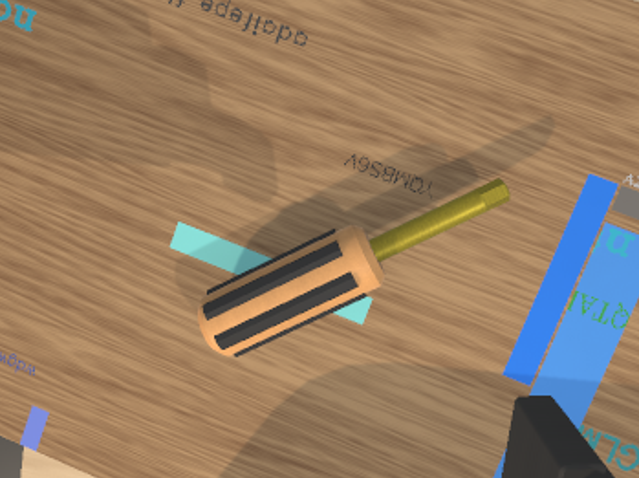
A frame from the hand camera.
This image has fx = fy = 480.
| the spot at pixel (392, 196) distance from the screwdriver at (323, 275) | 0.046 m. |
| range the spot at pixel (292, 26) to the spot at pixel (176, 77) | 0.052 m. |
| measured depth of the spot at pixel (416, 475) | 0.205 m. |
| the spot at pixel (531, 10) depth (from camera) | 0.180 m. |
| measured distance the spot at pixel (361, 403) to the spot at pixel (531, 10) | 0.172 m. |
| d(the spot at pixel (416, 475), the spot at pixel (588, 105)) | 0.165 m. |
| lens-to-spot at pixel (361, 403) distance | 0.204 m. |
